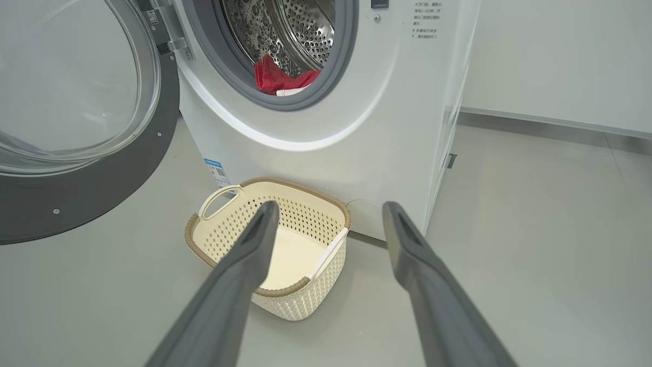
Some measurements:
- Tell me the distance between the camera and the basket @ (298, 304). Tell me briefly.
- Around 43.8 centimetres.
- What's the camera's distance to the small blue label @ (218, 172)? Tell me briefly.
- 72.1 centimetres.
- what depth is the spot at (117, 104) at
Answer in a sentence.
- I'd estimate 44.8 centimetres.
